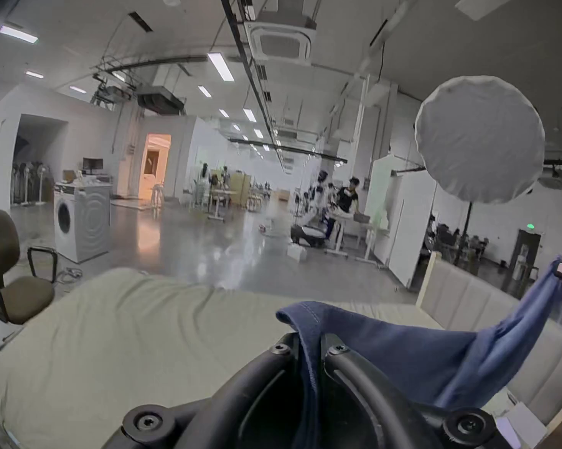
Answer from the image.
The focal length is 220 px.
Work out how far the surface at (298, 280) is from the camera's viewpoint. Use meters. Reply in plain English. Along the camera's viewing axis, the surface at (298, 280) is 2.781 m out.
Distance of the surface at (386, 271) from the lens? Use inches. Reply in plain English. From the viewpoint of this photo, the surface at (386, 271) is 144.2 in away.
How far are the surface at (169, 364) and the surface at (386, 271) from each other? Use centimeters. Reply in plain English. The direct distance between the surface at (169, 364) and the surface at (386, 271) works out to 389.1 cm.
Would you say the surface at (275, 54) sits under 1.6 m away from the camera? no
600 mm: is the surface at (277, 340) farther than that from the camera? yes
